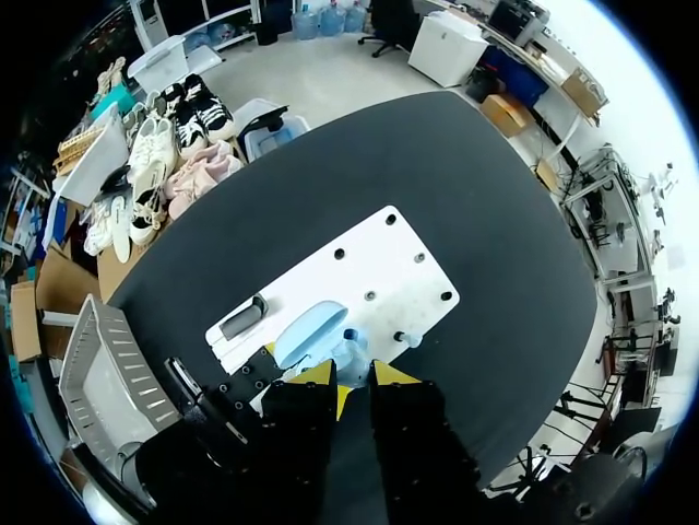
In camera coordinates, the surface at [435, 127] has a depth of 35 centimeters.
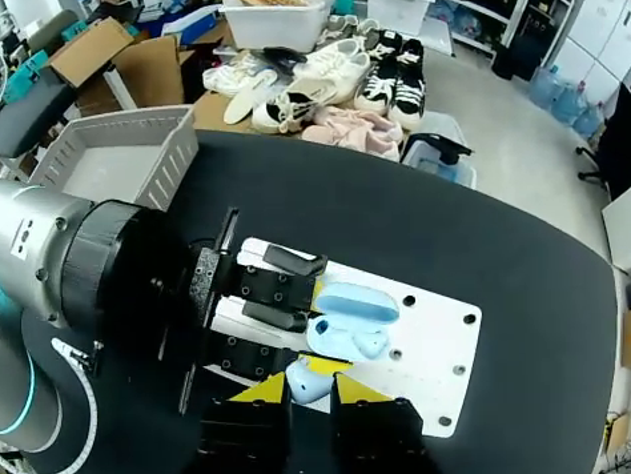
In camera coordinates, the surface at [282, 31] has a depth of 87 centimeters.
